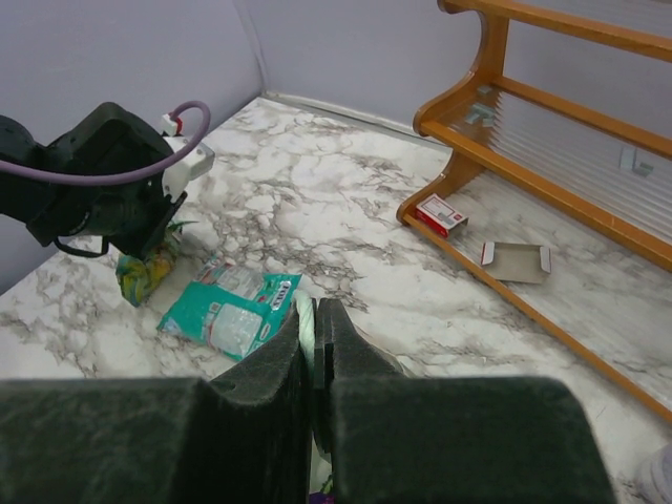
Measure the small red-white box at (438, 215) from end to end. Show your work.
True size ~ 6.9 cm
Endpoints: (421, 202), (459, 230)
Size in pixels = sqrt((459 - 421)**2 + (230 - 202)**2) = 47 px
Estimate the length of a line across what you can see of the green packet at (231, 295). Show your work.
True size ~ 11.6 cm
Endpoints: (212, 347), (243, 266)
Size in pixels = sqrt((243 - 212)**2 + (347 - 266)**2) = 87 px
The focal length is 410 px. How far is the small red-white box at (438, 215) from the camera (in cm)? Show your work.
Distance from the camera = focal length * true size / size in pixels = 410 * 6.9 / 47 = 60.2 cm
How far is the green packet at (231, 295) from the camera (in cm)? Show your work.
Distance from the camera = focal length * true size / size in pixels = 410 * 11.6 / 87 = 54.7 cm
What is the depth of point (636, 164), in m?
0.410
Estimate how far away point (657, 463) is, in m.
0.349
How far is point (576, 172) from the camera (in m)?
0.423
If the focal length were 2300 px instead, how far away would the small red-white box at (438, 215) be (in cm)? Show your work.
Distance from the camera = focal length * true size / size in pixels = 2300 * 6.9 / 47 = 337.7 cm
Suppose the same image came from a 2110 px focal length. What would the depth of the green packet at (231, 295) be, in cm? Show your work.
Distance from the camera = focal length * true size / size in pixels = 2110 * 11.6 / 87 = 281.3 cm
